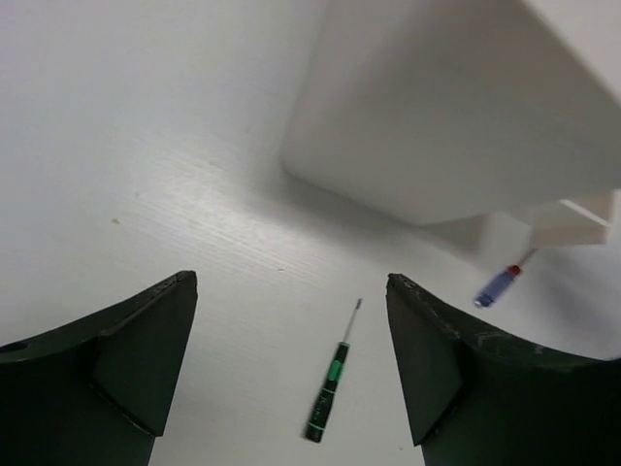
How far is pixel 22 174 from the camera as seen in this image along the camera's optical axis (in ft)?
1.040

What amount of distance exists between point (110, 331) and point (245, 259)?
0.942 ft

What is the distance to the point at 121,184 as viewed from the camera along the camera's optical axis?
13.46 inches

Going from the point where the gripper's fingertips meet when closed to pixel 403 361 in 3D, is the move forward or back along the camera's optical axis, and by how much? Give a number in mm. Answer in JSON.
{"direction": "back", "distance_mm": 26}

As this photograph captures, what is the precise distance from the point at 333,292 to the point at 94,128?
275mm

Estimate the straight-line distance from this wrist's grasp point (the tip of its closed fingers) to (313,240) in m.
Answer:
0.250

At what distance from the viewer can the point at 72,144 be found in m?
0.331

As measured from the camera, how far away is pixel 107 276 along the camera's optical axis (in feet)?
1.088

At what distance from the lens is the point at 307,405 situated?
1.248 ft

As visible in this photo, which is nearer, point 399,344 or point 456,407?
point 456,407

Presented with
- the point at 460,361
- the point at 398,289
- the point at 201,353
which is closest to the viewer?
the point at 460,361

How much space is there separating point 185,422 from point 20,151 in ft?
0.902

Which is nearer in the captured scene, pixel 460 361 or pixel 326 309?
pixel 460 361

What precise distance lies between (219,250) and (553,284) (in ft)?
1.453

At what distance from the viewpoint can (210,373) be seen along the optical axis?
13.90 inches

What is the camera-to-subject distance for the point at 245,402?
0.361m

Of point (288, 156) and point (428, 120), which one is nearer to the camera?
point (428, 120)

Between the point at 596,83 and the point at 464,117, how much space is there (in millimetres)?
64

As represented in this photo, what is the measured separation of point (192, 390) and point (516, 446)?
0.333 metres

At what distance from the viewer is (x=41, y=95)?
327 mm

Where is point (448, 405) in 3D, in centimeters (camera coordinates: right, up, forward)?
(3.2, -3.7, 8.3)

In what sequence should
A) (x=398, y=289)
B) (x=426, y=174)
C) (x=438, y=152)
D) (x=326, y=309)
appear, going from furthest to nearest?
(x=326, y=309) > (x=426, y=174) > (x=438, y=152) > (x=398, y=289)

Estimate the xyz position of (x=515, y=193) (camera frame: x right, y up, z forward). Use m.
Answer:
(0.159, 0.032, 0.282)

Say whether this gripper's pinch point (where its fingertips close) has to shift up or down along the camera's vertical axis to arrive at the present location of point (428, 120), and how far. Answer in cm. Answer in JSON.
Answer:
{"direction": "up", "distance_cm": 8.9}

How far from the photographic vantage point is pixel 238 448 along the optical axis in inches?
13.99

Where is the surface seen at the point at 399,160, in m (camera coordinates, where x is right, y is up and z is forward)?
(0.075, 0.059, 0.296)

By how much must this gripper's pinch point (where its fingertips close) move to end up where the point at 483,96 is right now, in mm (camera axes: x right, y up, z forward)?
(100, 90, 49)
